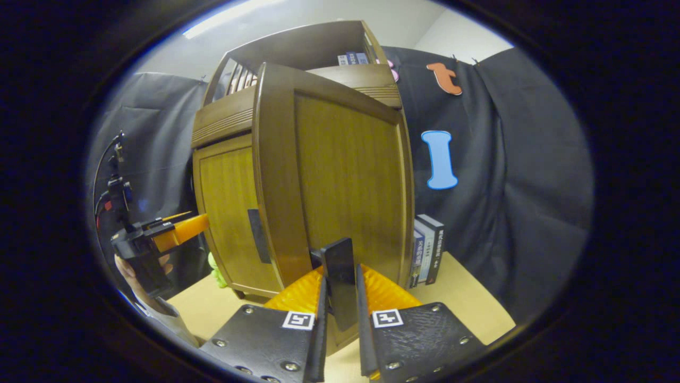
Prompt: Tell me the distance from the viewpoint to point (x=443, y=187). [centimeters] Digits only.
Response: 73.8

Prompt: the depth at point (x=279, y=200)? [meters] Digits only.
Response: 0.150

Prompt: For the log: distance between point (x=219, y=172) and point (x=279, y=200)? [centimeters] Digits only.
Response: 33.3

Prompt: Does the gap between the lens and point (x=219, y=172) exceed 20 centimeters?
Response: Yes.

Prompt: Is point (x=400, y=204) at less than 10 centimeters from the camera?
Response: No.

